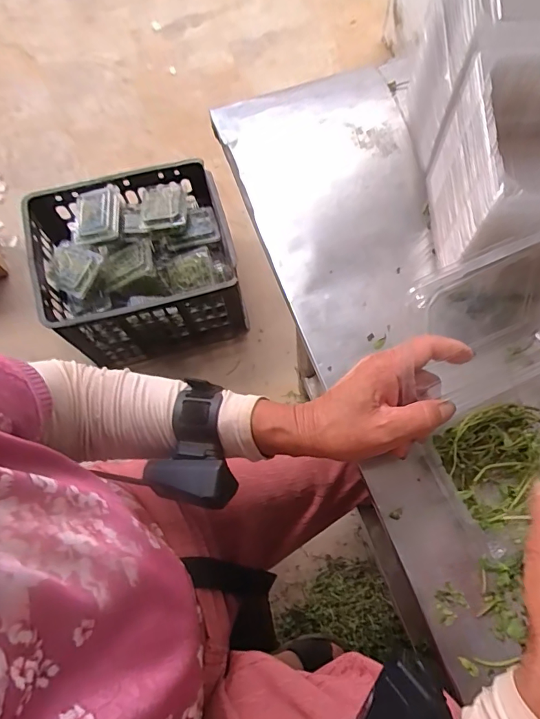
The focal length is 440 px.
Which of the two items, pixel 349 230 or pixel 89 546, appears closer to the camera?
pixel 89 546

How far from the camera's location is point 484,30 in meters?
0.299

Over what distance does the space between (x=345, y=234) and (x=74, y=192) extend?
0.995m

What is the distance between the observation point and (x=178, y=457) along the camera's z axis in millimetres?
341

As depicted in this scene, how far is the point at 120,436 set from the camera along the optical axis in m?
0.360

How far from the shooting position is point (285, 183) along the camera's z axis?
0.456 metres

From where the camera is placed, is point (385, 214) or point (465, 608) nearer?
point (465, 608)

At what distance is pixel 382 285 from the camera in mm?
401

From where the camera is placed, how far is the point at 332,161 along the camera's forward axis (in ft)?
1.498

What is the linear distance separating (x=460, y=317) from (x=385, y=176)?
0.162 m

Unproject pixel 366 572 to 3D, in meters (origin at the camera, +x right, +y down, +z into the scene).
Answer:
(0.237, 0.523, 0.989)

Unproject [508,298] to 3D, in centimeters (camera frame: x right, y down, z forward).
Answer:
(17.8, -4.4, 31.7)

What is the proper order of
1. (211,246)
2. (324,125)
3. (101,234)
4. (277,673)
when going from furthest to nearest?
(211,246), (101,234), (324,125), (277,673)

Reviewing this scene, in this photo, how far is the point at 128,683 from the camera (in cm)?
23.4

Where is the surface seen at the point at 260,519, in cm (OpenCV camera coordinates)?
(-0.9, 18.3, 47.4)

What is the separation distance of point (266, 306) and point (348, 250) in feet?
2.941

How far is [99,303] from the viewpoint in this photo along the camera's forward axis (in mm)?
1186

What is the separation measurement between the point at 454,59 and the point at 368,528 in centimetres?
81.5

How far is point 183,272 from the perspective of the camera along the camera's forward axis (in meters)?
1.182

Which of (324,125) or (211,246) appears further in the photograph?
(211,246)

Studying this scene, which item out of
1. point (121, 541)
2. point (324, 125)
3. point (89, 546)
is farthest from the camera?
point (324, 125)

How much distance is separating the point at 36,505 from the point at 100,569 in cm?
5.2

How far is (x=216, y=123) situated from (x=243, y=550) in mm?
458
